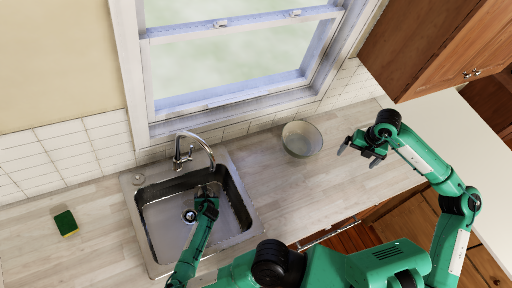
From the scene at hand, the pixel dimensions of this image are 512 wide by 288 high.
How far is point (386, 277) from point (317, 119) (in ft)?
4.35

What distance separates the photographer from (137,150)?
4.741ft

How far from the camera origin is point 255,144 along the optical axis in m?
1.79

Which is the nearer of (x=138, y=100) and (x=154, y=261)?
(x=138, y=100)

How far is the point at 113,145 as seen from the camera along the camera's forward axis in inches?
53.59

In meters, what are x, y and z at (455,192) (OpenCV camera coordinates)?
(0.613, 0.149, 1.018)

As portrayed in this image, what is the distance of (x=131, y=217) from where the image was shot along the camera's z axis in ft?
4.74

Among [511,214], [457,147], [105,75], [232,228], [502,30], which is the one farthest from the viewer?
[457,147]

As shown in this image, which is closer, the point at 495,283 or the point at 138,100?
the point at 138,100

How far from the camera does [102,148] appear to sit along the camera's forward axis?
134.5 centimetres

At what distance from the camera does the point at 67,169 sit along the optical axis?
4.454 ft

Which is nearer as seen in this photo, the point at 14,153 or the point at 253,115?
the point at 14,153

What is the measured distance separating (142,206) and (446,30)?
1.51 metres

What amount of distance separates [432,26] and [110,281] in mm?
1573

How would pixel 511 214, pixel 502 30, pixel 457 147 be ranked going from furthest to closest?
1. pixel 457 147
2. pixel 511 214
3. pixel 502 30

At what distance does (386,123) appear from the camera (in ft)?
3.10

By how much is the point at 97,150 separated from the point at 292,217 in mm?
922

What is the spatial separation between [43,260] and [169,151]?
66.2cm

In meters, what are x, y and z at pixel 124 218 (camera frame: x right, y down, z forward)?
(-0.572, 0.324, 1.439)

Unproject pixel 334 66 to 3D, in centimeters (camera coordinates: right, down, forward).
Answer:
(38.1, -37.6, 160.8)

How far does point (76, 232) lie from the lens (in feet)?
4.49

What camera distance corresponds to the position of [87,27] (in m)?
0.89

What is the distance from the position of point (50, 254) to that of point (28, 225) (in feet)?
0.52
